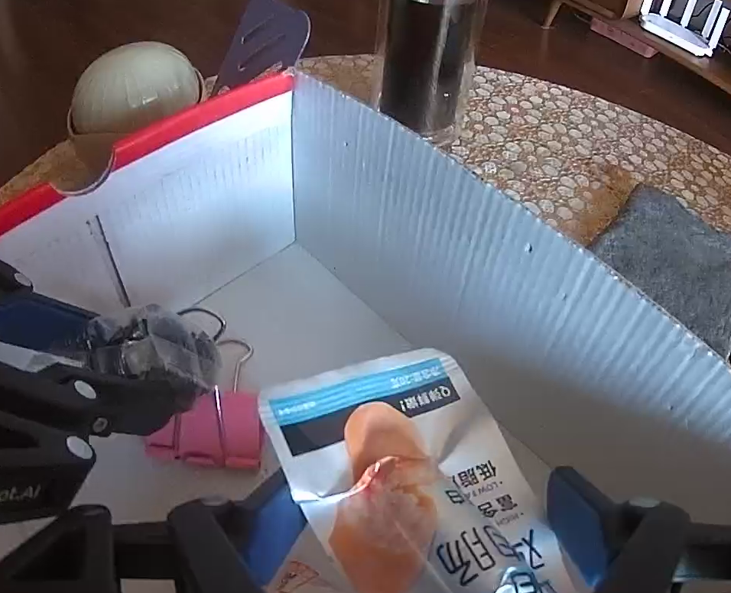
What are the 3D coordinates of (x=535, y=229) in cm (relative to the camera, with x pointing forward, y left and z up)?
(17.6, -5.4, 2.2)

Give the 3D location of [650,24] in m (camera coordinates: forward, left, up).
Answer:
(1.426, -0.826, 0.848)

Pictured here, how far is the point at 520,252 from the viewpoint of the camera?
186mm

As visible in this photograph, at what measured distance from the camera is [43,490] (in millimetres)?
102

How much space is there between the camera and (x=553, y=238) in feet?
0.56

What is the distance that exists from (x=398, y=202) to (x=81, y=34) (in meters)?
2.04

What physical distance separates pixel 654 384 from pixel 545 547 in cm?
7.2

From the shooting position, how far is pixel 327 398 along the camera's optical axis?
0.14 m

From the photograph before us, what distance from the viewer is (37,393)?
0.394ft

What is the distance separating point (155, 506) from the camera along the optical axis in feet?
0.70

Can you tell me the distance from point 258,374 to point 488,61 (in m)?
1.48

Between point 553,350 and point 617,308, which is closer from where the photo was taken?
point 617,308

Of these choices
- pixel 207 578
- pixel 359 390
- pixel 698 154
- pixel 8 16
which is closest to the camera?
pixel 207 578

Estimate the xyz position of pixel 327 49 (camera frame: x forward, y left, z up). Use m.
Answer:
(1.542, 0.123, 0.715)

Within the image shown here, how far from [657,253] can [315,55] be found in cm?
142.1

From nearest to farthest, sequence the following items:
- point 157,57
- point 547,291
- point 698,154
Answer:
1. point 547,291
2. point 157,57
3. point 698,154

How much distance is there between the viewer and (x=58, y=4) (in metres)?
1.95

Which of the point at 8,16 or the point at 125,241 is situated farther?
the point at 8,16

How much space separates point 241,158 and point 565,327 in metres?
0.15

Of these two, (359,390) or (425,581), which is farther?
(359,390)

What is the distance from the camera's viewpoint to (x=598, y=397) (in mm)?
186

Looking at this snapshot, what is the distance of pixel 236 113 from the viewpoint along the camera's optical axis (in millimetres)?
227

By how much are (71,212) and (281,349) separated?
117 mm
